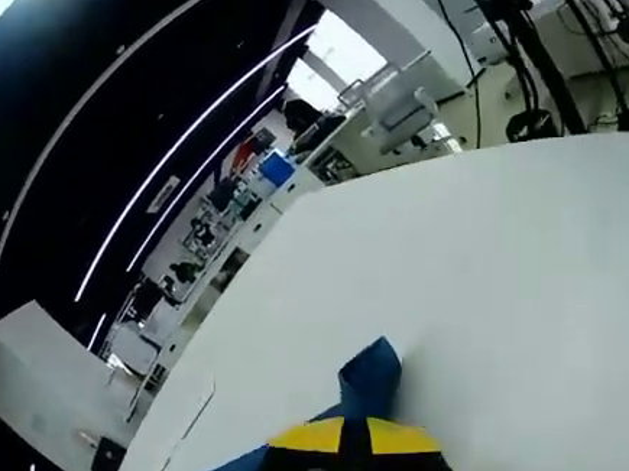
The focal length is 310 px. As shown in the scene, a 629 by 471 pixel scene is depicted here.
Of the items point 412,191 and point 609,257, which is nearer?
point 609,257

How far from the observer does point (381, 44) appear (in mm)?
3310

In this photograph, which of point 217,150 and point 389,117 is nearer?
point 389,117

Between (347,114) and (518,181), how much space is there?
8.018ft

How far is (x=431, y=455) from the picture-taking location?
0.068 metres

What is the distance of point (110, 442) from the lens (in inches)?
65.38

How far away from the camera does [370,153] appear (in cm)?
263.7

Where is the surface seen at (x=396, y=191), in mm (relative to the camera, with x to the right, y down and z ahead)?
(111, -62, 404)

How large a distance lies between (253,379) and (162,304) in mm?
2163

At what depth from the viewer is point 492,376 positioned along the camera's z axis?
125 mm

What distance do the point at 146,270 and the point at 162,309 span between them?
12.303 ft

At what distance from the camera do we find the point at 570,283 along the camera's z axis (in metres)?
0.120

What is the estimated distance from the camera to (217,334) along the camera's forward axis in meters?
0.709

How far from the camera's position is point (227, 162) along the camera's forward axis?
5630mm

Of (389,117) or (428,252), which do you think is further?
(389,117)

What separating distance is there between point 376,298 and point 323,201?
0.464m

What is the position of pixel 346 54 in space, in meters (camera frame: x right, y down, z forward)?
(0.441, -3.101, 4.504)

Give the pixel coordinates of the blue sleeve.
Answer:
(373, 372)
